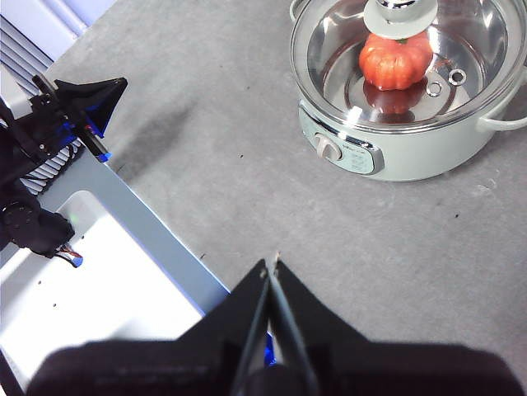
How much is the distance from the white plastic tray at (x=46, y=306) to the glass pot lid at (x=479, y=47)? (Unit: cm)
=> 66.8
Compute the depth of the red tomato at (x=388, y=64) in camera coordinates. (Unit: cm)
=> 43.3
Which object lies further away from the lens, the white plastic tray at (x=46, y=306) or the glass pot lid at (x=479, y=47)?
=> white plastic tray
